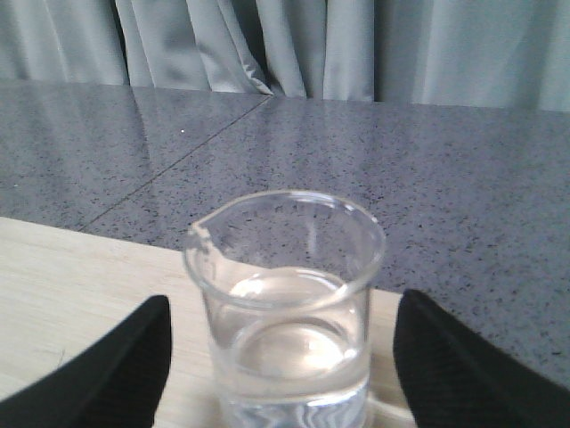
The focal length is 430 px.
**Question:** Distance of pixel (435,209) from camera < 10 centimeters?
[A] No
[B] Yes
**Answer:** [A]

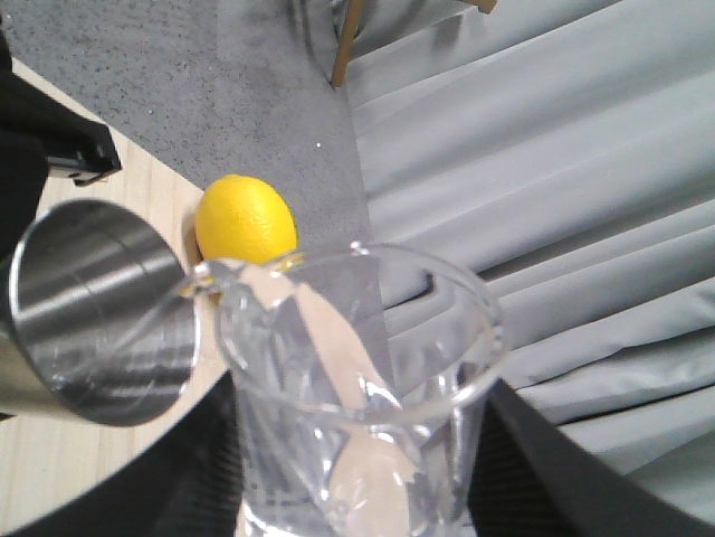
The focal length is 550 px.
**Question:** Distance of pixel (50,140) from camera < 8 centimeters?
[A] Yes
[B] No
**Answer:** [B]

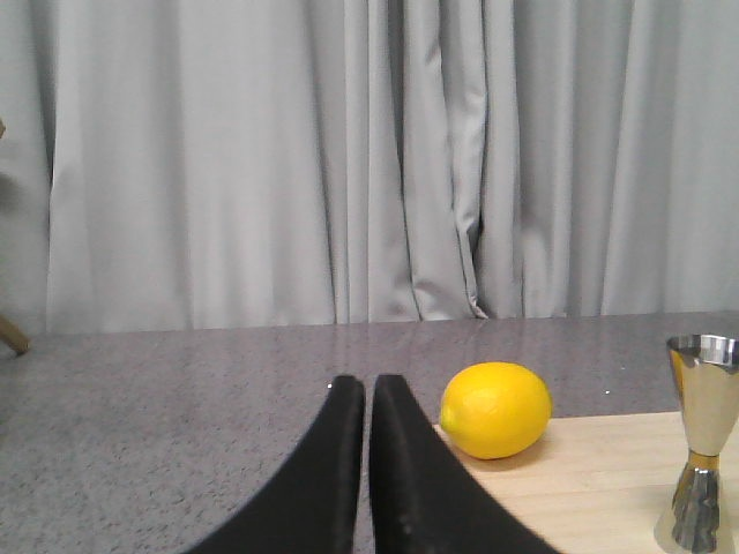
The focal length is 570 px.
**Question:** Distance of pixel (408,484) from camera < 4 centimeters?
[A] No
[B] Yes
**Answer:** [A]

